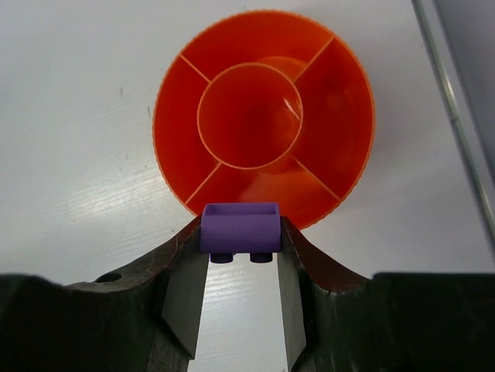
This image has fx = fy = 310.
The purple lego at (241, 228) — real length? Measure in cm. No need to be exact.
3 centimetres
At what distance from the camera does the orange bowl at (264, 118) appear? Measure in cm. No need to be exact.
26 centimetres
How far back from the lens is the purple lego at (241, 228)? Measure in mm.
122 millimetres
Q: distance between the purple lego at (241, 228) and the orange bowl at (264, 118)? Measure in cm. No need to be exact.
16 centimetres
